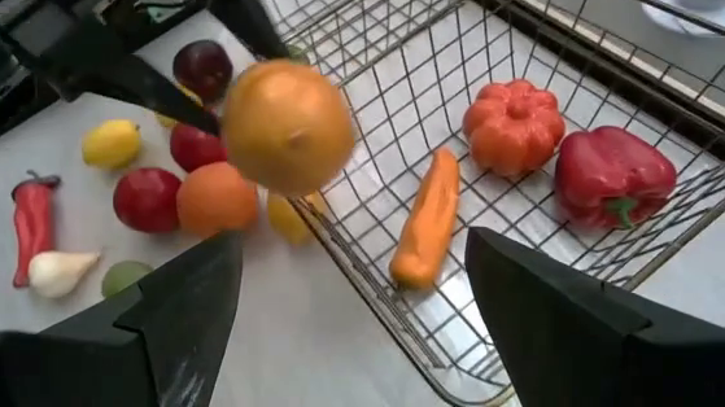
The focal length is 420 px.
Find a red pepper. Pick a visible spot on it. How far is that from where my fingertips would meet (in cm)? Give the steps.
Where the fingertips would meet: pixel (355, 247), depth ≈ 10.9 cm
Red pepper: pixel (615, 174), depth ≈ 29.8 cm
Forward = object depth - fingertip depth = 29.8 - 10.9 = 18.9 cm
Right of the fingertips ≈ 20.4 cm
Down from the fingertips ≈ -1.9 cm
Straight-line distance = √(forward² + right² + down²) = √(18.9² + 20.4² + (-1.9)²) = 27.9 cm
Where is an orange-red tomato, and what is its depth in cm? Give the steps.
Location: (512, 126)
Edges: (470, 106), (555, 149)
Span in the image = √((555 - 470)² + (149 - 106)²) = 95 px
Actual span ≈ 7.5 cm
Distance from the camera = focal length · actual span / span in the image = 420 · 7.5 / 95 = 33.2 cm
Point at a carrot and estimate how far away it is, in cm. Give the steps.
Location: (427, 218)
Edges: (410, 213), (452, 229)
Span in the image = √((452 - 410)² + (229 - 213)²) = 45 px
Actual span ≈ 3.6 cm
Distance from the camera = focal length · actual span / span in the image = 420 · 3.6 / 45 = 33.6 cm
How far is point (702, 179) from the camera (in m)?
0.337
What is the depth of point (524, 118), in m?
0.342
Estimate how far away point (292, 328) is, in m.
0.363
